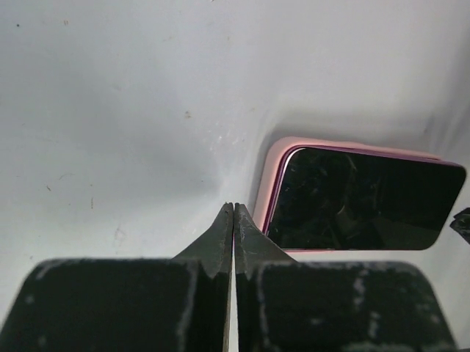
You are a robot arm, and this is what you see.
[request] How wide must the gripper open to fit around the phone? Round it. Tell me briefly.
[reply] Approximately 7 cm.
